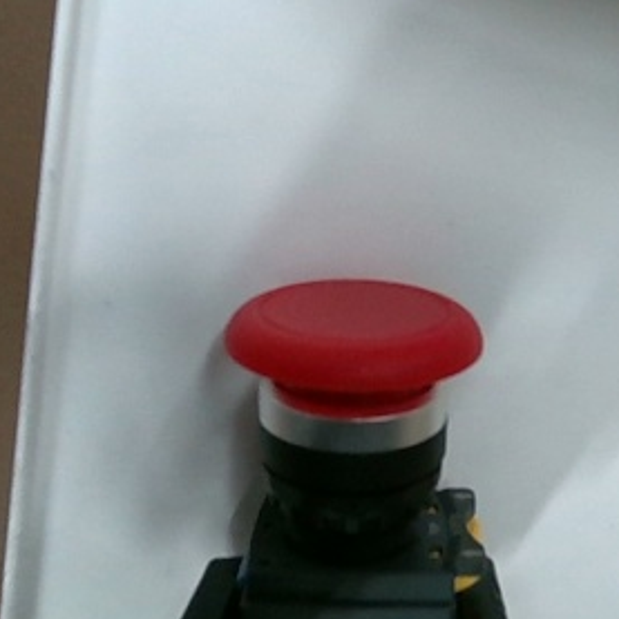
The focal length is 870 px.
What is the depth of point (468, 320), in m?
0.137
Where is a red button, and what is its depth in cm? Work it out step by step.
Location: (345, 345)
Edge pixels: (226, 347), (481, 347)
Apparent size = 481 - 226 = 255 px
Physical size: about 3.9 cm
Distance from the camera = focal length * physical size / apparent size = 870 * 3.9 / 255 = 13.3 cm
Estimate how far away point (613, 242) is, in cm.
15.8
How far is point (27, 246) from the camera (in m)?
0.286
